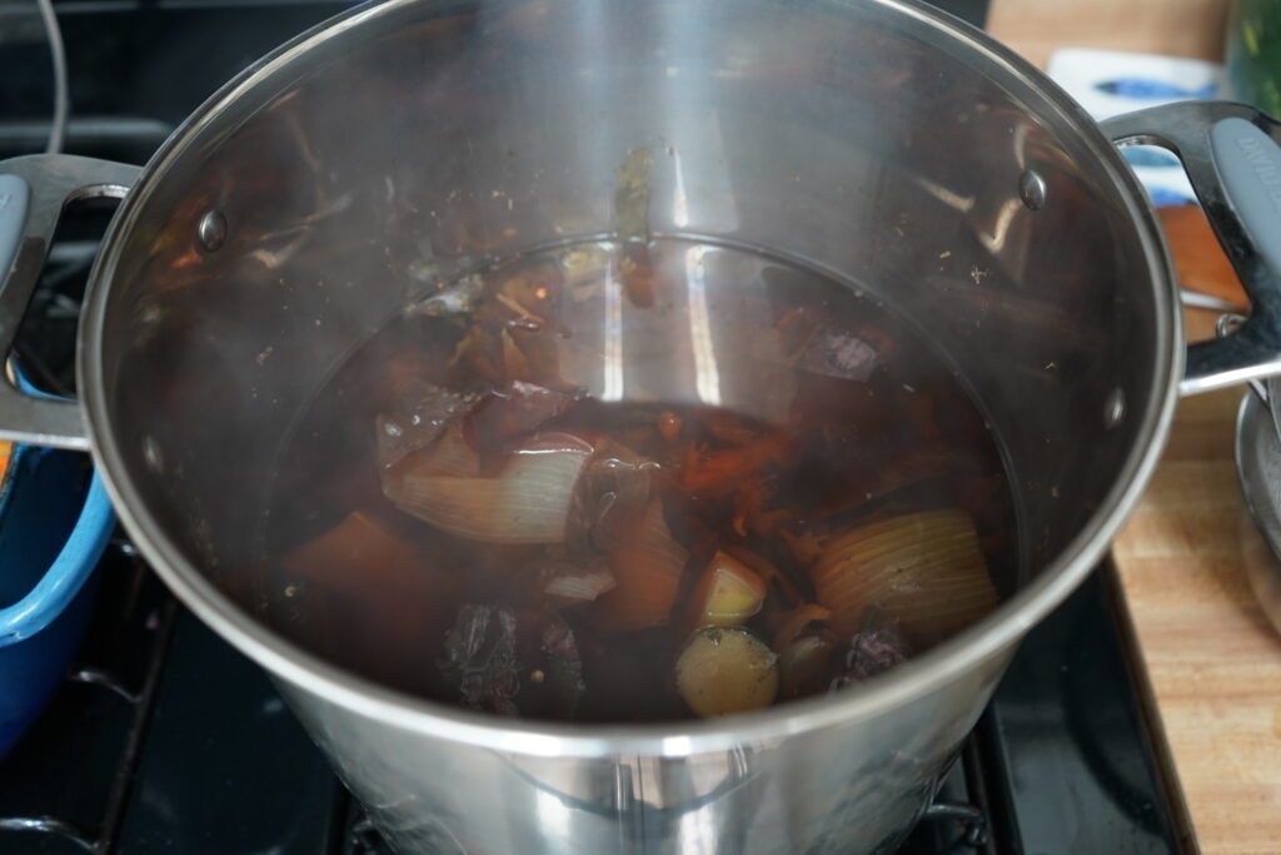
1. please estimate depth for the sliced onion piece at (x=503, y=495)
around 57cm
